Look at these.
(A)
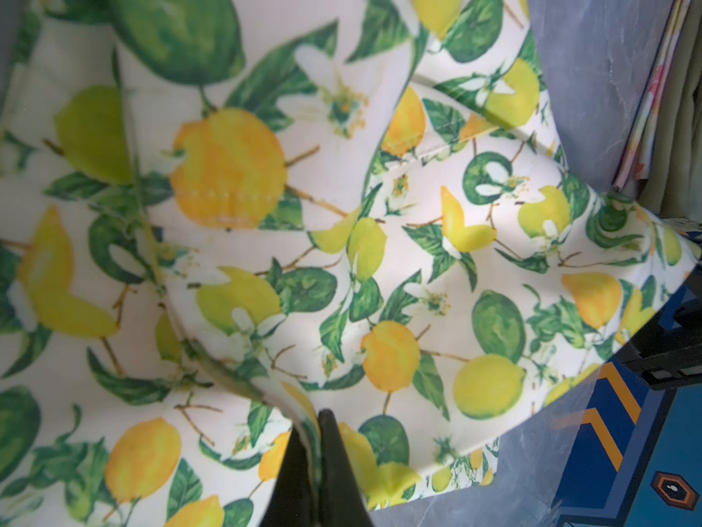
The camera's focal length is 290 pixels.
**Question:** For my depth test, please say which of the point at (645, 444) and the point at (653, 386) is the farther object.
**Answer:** The point at (645, 444)

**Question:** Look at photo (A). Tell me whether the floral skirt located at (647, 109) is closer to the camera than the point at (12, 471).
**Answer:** No

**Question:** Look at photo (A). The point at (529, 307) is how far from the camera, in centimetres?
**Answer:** Roughly 14.9 centimeters

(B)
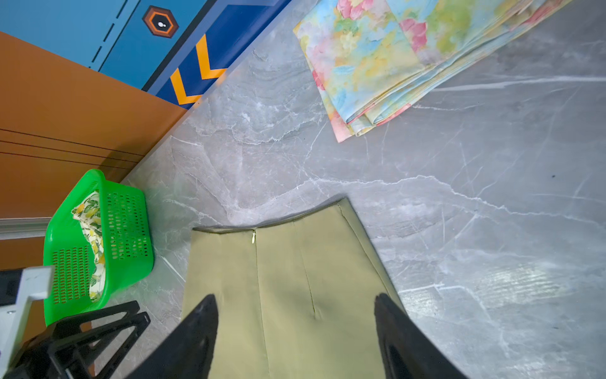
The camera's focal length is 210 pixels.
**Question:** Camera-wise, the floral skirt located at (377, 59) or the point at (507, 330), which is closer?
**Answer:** The point at (507, 330)

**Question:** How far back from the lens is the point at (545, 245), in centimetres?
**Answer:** Roughly 18.2 centimeters

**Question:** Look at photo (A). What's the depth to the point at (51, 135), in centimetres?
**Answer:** Roughly 5.9 centimeters

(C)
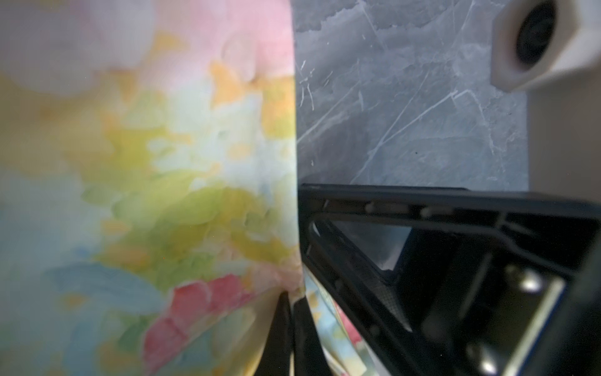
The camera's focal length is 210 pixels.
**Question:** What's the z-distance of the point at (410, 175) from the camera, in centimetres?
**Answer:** Roughly 14.6 centimeters

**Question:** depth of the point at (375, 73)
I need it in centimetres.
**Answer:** Roughly 13.2 centimeters

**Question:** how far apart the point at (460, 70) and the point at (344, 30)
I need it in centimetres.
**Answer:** Roughly 10.9 centimeters

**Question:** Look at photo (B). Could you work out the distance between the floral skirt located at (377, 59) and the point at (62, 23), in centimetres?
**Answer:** Roughly 42.0 centimeters

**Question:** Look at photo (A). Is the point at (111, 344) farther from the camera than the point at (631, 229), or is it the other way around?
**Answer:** The point at (631, 229)

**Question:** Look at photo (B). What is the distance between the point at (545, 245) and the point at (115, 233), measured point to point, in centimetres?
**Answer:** Roughly 61.7 centimeters

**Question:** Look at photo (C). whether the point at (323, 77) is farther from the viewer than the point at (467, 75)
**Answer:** No

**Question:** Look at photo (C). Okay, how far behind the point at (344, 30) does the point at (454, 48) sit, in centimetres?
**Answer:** Roughly 3.8 centimeters

